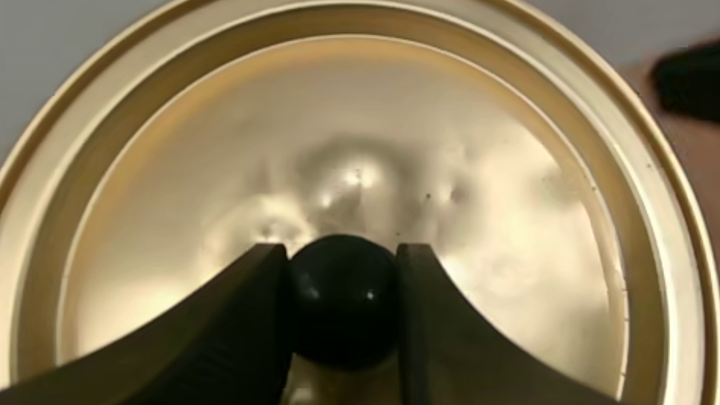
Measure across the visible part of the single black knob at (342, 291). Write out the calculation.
True size ≈ 2.6 cm
Edge pixels: (342, 235), (342, 369)
Apparent size = 369 - 235 = 134 px
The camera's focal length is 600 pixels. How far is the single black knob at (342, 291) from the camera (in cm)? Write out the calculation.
Distance = focal length × true size / apparent size = 600 × 2.6 / 134 = 11.6 cm
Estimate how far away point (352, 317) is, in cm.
11.2
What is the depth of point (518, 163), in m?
0.152
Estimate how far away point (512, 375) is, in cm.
6.6
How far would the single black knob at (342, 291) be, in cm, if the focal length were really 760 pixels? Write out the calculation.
Distance = focal length × true size / apparent size = 760 × 2.6 / 134 = 14.7 cm
